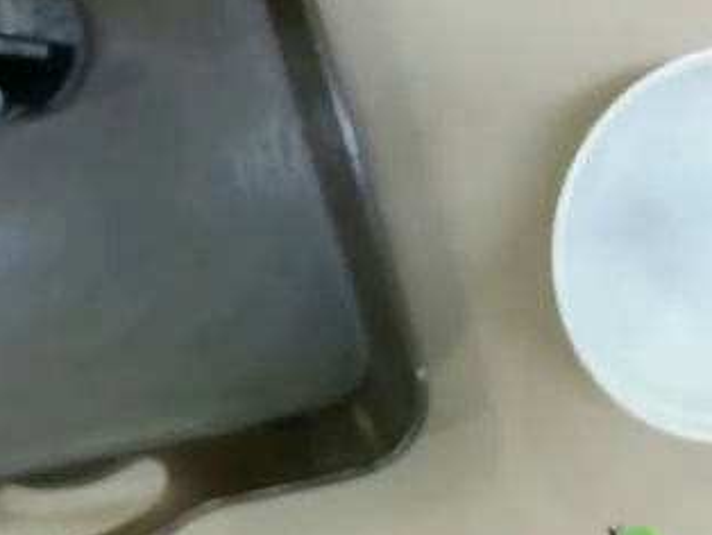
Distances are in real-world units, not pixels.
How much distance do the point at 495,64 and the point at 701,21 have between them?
0.251 feet

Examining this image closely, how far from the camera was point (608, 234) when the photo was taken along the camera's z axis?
25.1 centimetres

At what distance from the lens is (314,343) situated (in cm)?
26.1

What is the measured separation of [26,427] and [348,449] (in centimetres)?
11.8

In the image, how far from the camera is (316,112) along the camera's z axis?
0.244 m

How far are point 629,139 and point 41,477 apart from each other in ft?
0.773

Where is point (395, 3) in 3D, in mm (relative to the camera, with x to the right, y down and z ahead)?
(13, -86, 260)

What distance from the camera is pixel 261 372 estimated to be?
0.265 metres

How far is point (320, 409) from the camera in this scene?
0.270 metres

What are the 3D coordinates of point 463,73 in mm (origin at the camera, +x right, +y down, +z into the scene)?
(36, -64, 264)

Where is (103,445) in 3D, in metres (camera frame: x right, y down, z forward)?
(-0.089, 0.063, 0.277)

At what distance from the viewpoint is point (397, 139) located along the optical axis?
0.268m

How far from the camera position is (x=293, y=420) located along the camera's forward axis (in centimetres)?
27.2

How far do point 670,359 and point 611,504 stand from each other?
70 millimetres

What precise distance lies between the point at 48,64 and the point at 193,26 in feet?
0.151

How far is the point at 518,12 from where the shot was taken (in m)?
0.261

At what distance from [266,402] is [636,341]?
0.123 metres

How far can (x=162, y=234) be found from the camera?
0.844ft
